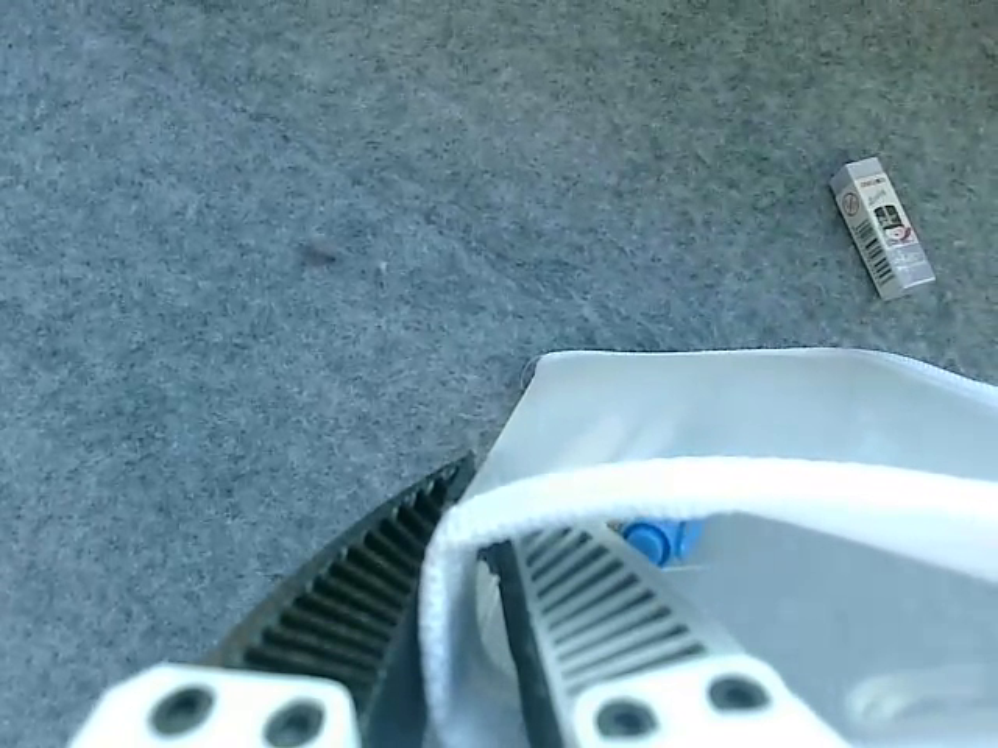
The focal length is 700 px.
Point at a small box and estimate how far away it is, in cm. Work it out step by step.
Pixel: (884, 229)
Endpoints: (849, 162), (909, 289)
Apparent size = √((909 - 849)² + (289 - 162)²) = 140 px
Real size ≈ 5.9 cm
Depth = focal length · real size / apparent size = 700 · 5.9 / 140 = 29.5 cm
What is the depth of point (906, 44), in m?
0.328
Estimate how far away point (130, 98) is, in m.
0.314
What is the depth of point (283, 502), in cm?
26.9
